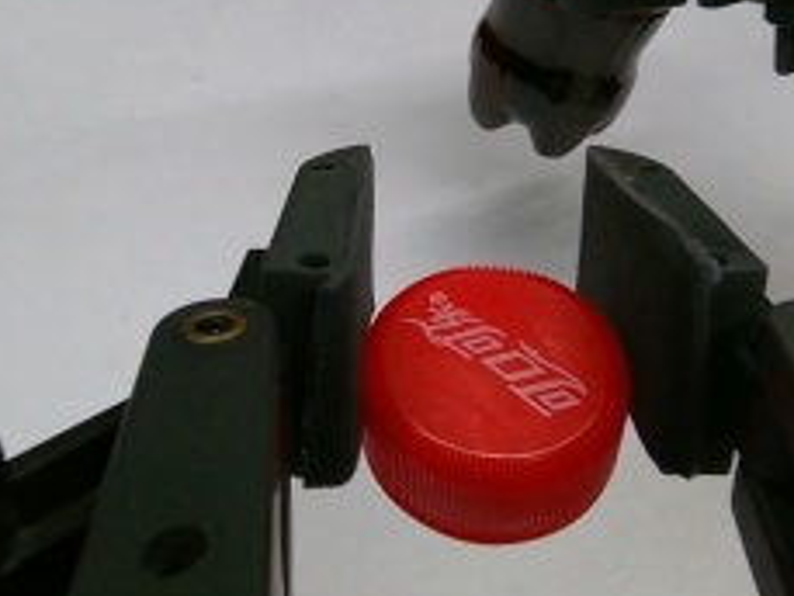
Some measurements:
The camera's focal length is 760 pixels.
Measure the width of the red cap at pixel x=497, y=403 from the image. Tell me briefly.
The red cap at pixel x=497, y=403 is approximately 29 mm in width.
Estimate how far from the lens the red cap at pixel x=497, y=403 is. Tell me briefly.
The red cap at pixel x=497, y=403 sits 80 mm from the camera.
